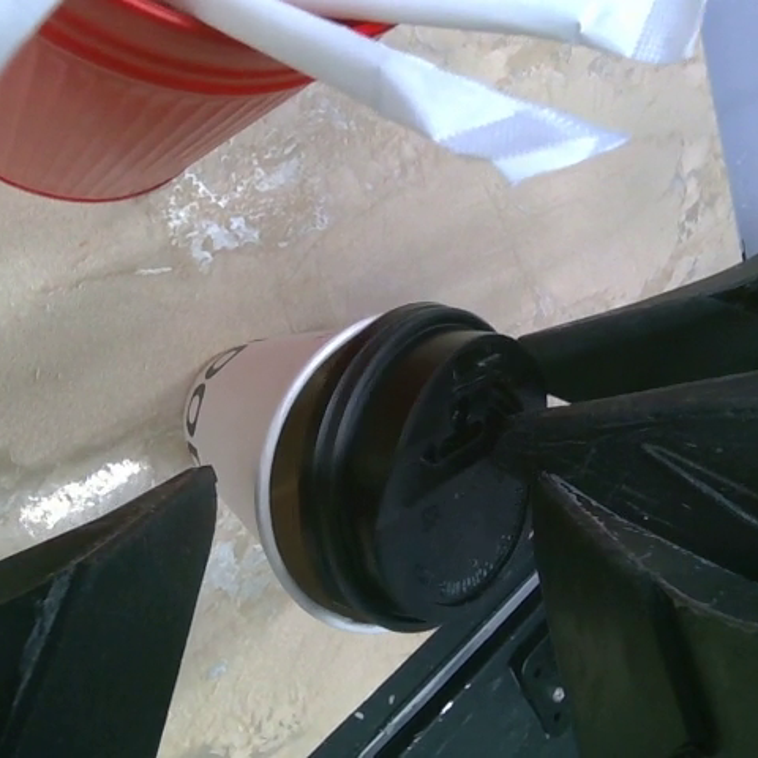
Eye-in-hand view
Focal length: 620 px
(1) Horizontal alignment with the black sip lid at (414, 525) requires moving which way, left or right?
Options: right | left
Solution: right
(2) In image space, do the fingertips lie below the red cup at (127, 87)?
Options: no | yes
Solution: yes
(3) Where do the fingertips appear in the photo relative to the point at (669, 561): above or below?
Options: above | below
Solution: above
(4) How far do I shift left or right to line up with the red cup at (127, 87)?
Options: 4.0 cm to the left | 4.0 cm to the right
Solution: 4.0 cm to the left
